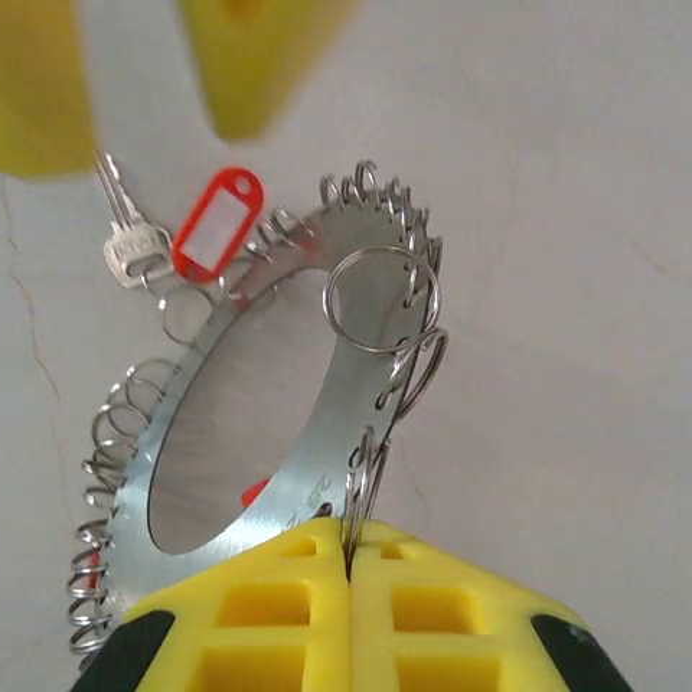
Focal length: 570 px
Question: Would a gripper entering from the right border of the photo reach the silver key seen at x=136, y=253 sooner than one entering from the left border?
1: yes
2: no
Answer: 2

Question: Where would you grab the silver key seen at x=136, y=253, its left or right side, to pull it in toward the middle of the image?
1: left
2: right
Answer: 2

